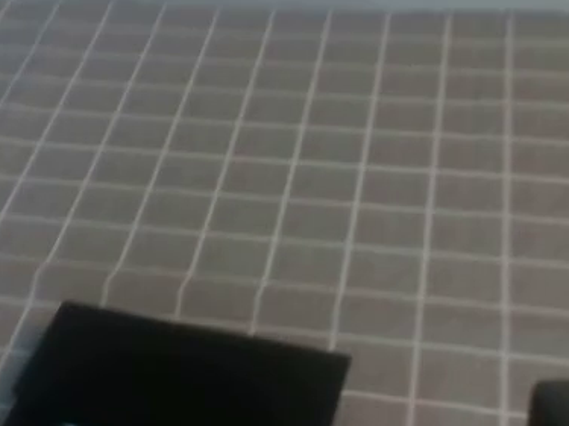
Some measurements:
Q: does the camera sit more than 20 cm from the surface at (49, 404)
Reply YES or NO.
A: YES
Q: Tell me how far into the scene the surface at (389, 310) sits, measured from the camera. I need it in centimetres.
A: Approximately 55.4 cm.
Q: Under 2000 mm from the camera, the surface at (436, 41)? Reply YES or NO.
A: YES
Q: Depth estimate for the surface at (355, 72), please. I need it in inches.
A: About 28.9 in from the camera.
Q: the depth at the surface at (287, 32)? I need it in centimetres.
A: 78.1 cm or so.
